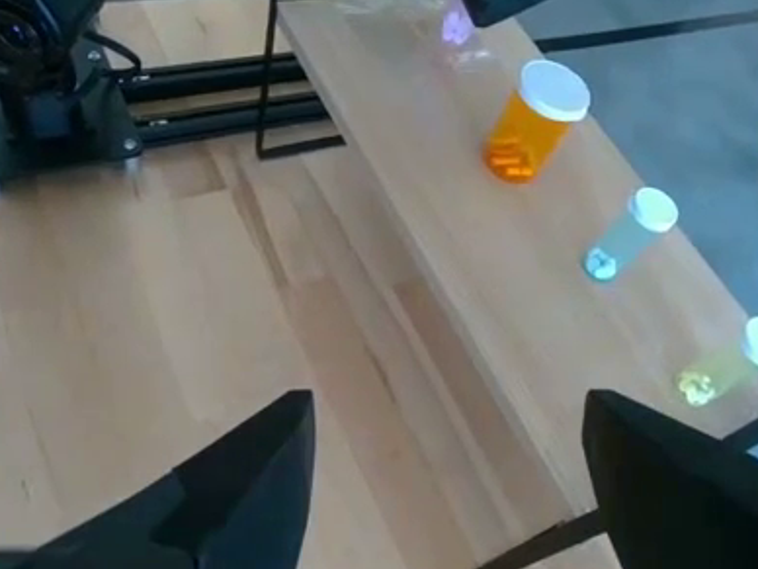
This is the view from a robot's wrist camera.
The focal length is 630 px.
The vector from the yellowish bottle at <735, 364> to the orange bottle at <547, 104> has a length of 17.9 cm.
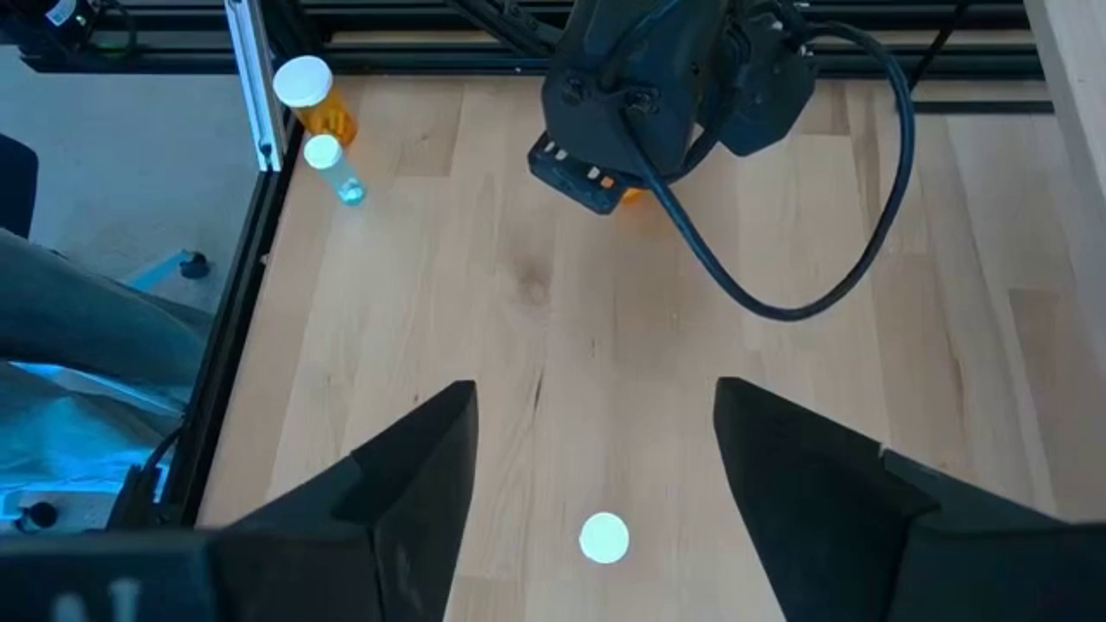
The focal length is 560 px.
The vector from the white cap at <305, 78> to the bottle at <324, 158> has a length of 7.4 cm.
